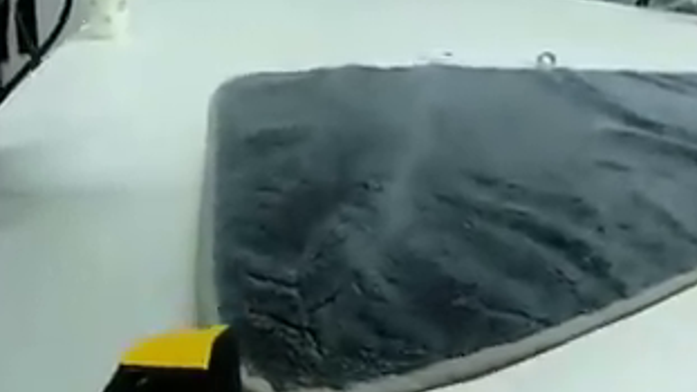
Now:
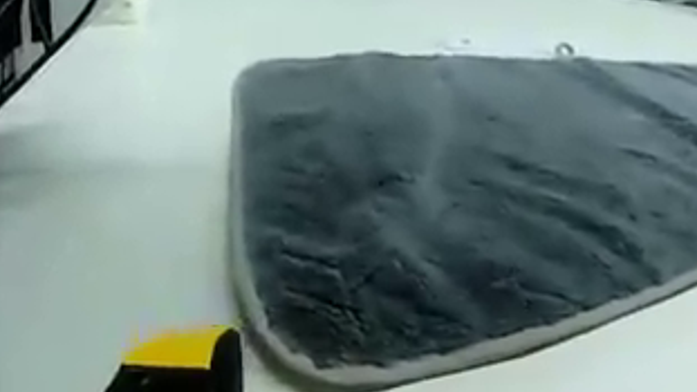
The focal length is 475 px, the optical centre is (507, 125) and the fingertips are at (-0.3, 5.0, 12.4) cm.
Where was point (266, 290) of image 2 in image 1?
[231, 311]
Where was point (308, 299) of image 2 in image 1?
[268, 320]
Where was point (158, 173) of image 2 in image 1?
[132, 193]
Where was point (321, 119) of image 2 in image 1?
[299, 135]
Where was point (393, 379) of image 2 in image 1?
out of view
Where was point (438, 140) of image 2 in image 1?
[412, 154]
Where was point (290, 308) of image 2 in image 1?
[250, 329]
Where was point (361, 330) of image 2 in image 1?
[319, 352]
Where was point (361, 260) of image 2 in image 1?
[322, 280]
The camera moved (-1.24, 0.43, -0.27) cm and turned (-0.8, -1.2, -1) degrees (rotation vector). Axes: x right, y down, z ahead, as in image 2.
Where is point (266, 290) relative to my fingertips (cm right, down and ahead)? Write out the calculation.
Match in image 1: (231, 311)
Lens distortion: too large to triangulate
Depth by eye: about 15.9 cm
Right of the camera: about -9.3 cm
Down from the camera: about 6.4 cm
From the fingertips = (right, down, depth) - fingertips = (-9.3, 6.4, 15.9) - (-0.3, 5.0, 12.4) = (-9.0, 1.4, 3.5) cm
Between the fingers? no
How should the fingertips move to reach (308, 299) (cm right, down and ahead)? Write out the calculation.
Match in image 1: (268, 320)
Lens distortion: too large to triangulate
Depth by eye: about 15.9 cm
Right of the camera: about -7.5 cm
Down from the camera: about 6.5 cm
From the fingertips = (right, down, depth) - fingertips = (-7.5, 6.5, 15.9) - (-0.3, 5.0, 12.4) = (-7.2, 1.5, 3.5) cm
Between the fingers? no
